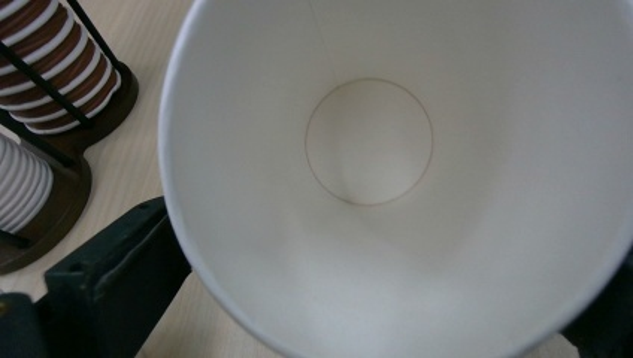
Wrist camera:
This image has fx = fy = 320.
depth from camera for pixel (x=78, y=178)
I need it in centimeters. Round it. It's about 24 cm away.
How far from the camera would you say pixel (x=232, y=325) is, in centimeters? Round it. About 18 cm from the camera.
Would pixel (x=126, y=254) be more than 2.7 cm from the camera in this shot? yes
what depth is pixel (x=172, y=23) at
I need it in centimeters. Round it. Looks like 35 cm.
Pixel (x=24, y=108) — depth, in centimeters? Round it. Pixel (x=24, y=108) sits about 24 cm away.
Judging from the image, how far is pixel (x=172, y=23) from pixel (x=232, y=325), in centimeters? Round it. Roughly 32 cm.
